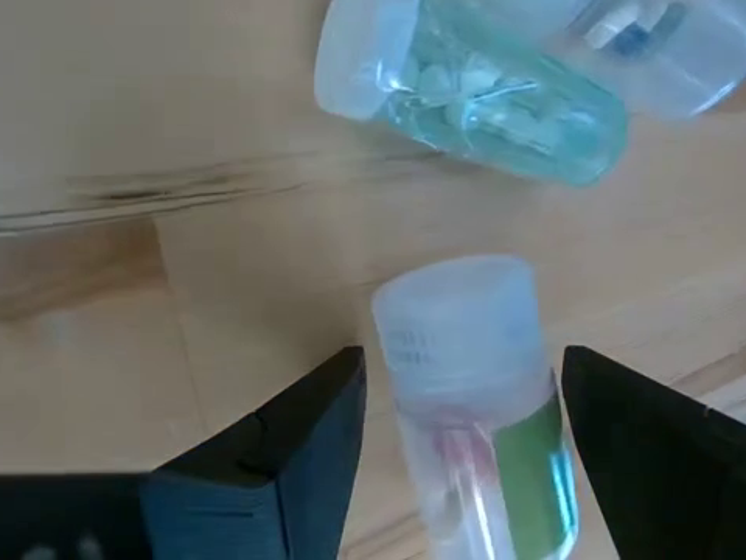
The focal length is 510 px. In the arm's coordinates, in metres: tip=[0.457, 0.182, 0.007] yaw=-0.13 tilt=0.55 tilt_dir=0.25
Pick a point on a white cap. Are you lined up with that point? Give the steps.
White cap: at (457, 330)
Spot straight below the gripper: (473, 367)
Offset right in the image ≈ -0.014 m
Offset up in the image ≈ 0.013 m
Image right, in the arm's axes = (cos(yaw), sin(yaw)) = (cos(-0.13), sin(-0.13)) = (0.992, -0.130)
Image up, in the arm's axes = (-sin(yaw), cos(yaw)) = (0.130, 0.992)
Move = offset right × image right + offset up × image up = -0.014 × (0.992, -0.130) + 0.013 × (0.130, 0.992) = (-0.012, 0.015) m
Goal = tip + move = (0.457, 0.182) + (-0.012, 0.015) = (0.445, 0.197) m
Length of the move = √((-0.012)² + 0.015²) = 0.019 m
Lined up (within 0.02 m)? 0.019 < 0.02, so yes
